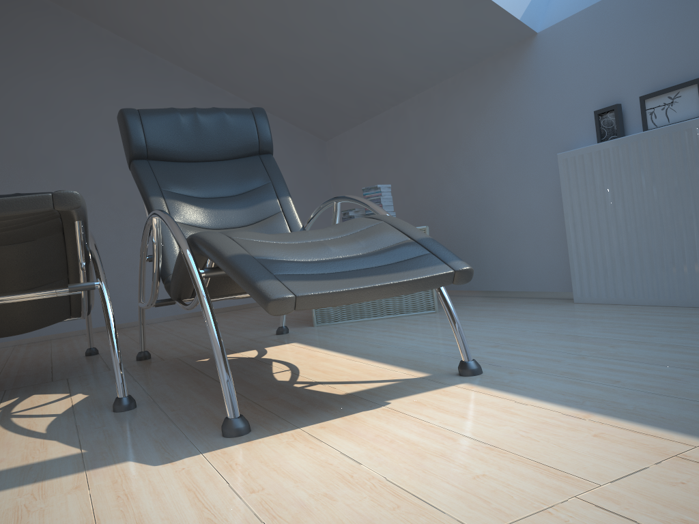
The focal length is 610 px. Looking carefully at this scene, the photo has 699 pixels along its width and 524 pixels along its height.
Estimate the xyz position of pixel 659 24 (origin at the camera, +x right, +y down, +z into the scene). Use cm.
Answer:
(140, -107, 274)

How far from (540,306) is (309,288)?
6.90 ft

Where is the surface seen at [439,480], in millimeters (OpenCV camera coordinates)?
(164, 400, 1107)

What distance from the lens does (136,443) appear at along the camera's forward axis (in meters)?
1.59

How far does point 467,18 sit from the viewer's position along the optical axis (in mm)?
3450

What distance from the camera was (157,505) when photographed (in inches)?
45.3

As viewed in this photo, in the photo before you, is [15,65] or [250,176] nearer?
[250,176]

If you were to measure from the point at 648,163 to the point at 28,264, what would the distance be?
262 cm

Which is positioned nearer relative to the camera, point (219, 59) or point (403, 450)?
point (403, 450)

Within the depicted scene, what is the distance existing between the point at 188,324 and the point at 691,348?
12.0 ft

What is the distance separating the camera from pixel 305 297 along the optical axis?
149cm

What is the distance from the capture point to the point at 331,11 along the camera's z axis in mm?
3809

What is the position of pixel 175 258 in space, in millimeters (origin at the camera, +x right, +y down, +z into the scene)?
(-726, -13, 2520)

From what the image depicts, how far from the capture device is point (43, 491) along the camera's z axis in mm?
1310

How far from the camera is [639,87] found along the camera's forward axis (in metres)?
2.87

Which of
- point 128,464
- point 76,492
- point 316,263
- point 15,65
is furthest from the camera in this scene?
point 15,65

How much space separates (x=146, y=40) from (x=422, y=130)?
8.09ft

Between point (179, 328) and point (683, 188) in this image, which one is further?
point (179, 328)

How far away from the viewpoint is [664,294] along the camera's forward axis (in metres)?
2.74

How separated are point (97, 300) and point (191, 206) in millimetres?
2678

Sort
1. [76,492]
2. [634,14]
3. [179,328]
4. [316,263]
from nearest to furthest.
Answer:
[76,492] < [316,263] < [634,14] < [179,328]

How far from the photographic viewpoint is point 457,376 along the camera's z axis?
1890 mm

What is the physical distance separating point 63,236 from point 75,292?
0.73ft
